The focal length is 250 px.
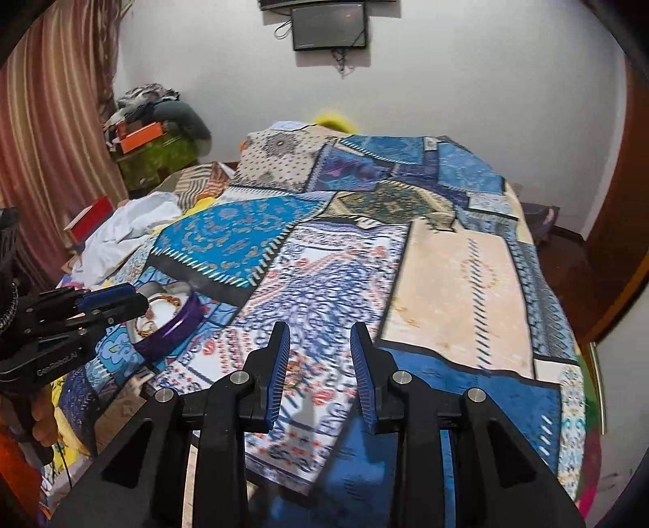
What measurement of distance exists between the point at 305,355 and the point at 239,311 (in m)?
0.118

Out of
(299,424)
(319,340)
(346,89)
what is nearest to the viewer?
(299,424)

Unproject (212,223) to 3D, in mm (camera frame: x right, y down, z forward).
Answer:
(-172, -76, 387)

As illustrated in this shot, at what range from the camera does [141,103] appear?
1050 mm

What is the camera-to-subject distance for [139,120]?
1061 mm

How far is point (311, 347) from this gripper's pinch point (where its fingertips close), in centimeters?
7.0

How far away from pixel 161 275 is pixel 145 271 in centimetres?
4.6

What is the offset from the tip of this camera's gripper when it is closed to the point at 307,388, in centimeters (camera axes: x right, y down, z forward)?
(-0.7, 5.1, 3.9)

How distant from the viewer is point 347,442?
127mm

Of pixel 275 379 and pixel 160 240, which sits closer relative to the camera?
pixel 275 379

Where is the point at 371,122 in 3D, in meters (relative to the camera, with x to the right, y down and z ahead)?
(0.319, -0.843, 1.242)

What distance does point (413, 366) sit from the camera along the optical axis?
6.73 inches

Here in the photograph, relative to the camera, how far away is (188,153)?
1.498 m

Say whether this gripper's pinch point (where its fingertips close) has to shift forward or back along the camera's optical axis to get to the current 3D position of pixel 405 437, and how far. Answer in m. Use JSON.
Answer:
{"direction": "back", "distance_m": 0.077}

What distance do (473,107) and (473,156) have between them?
771 mm

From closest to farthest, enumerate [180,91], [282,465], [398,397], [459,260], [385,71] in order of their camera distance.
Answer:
[398,397], [282,465], [459,260], [385,71], [180,91]

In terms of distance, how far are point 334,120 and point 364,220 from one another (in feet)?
3.922

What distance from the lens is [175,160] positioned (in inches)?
54.72

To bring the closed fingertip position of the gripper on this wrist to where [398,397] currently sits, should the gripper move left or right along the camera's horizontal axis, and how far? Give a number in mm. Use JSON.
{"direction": "right", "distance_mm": 25}

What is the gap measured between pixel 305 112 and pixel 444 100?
0.819 m

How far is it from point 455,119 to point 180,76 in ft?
5.979

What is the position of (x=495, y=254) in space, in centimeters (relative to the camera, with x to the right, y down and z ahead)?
(25.8, -2.0, 29.3)

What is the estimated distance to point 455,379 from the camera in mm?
163

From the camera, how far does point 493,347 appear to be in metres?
0.186

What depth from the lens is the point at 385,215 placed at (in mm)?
419

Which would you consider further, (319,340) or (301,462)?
(319,340)

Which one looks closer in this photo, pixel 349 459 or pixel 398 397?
pixel 398 397
